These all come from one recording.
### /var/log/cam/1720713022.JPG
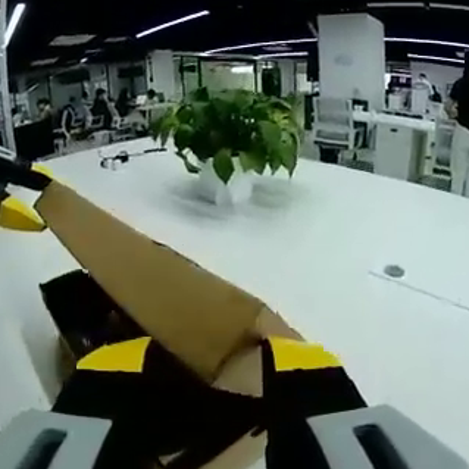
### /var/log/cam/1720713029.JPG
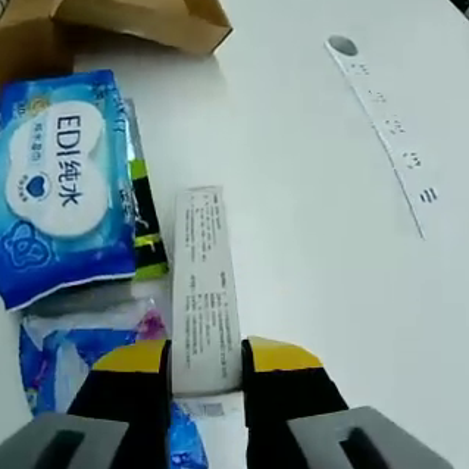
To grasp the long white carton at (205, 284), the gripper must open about 27 millimetres.
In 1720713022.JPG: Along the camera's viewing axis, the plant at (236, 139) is 685 millimetres out.
